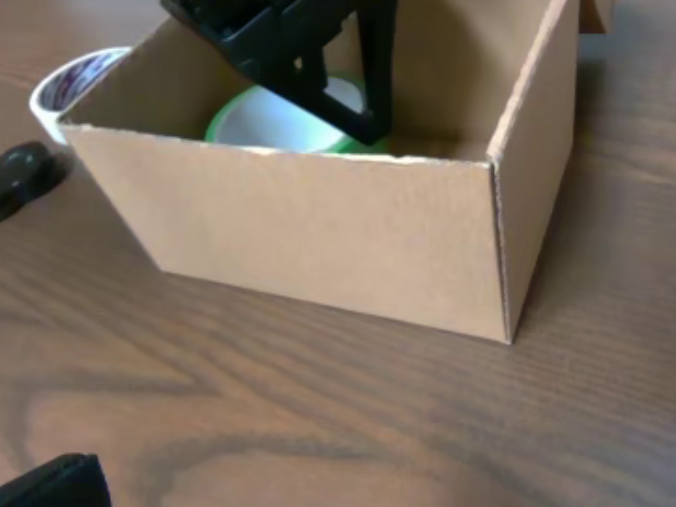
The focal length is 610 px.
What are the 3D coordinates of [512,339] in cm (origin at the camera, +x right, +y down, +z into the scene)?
(7.3, 3.6, 24.8)

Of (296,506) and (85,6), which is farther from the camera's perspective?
(85,6)

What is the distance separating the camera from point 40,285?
1.155ft

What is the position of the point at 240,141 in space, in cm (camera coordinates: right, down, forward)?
(-5.0, -5.9, 32.7)

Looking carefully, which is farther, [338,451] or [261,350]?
[261,350]

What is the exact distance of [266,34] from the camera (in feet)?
0.676

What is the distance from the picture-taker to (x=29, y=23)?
64.3 centimetres

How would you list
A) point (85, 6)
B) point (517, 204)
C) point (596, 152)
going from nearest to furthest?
point (517, 204), point (596, 152), point (85, 6)

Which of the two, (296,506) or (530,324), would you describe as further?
(530,324)

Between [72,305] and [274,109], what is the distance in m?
0.150

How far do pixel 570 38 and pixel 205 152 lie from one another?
16.1 centimetres

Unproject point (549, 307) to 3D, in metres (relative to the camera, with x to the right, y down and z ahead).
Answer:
(0.092, 0.024, 0.256)

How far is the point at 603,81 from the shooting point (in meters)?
0.354

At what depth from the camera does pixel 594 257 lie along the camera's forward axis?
0.879ft

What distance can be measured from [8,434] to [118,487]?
70 millimetres

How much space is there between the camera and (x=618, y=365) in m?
0.229

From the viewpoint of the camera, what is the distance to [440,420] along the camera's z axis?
0.766ft

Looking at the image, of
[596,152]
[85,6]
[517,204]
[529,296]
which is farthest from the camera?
[85,6]

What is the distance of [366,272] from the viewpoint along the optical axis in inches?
9.82

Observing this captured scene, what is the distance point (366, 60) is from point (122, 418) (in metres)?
0.186

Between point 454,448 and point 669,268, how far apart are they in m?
0.125

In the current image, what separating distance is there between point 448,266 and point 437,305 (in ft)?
0.097

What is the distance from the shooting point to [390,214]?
21.2cm
